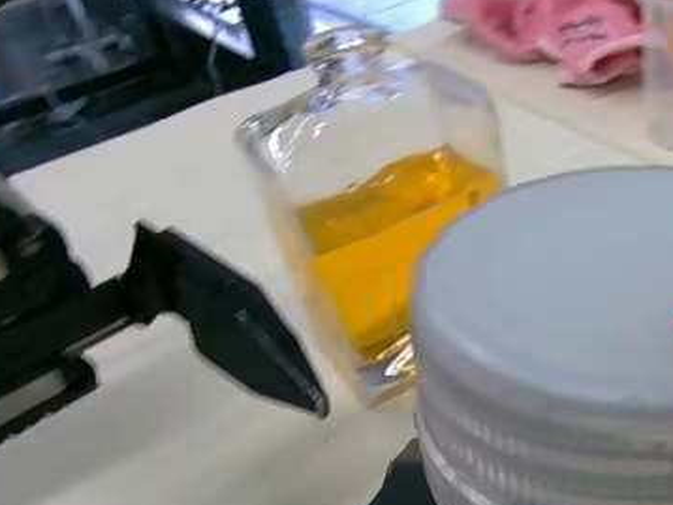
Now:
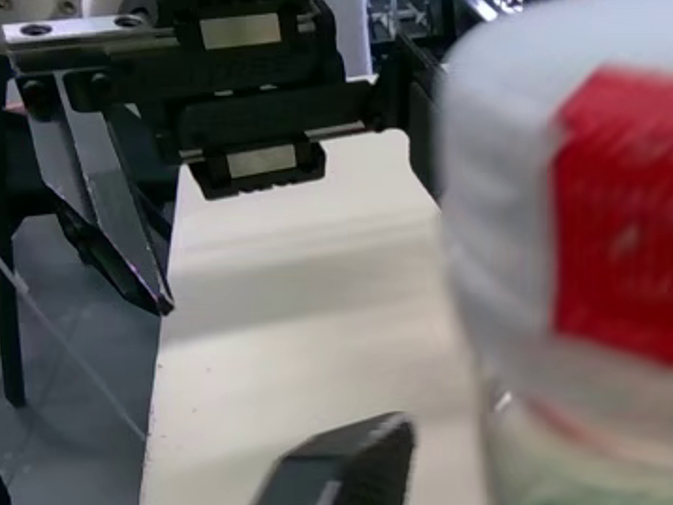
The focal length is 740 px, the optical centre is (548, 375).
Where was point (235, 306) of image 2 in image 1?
[34, 463]
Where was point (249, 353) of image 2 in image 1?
out of view
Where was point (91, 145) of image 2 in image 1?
out of view
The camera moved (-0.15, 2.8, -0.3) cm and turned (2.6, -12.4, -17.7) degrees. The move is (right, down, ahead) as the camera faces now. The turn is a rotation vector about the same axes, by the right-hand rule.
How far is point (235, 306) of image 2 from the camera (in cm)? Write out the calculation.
Same point in image 1: (34, 463)
Lens distortion: too large to triangulate
Depth ≈ 35.5 cm
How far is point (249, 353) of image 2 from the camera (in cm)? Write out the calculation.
Same point in image 1: out of view, so can't triangulate
Depth ≈ 32.7 cm
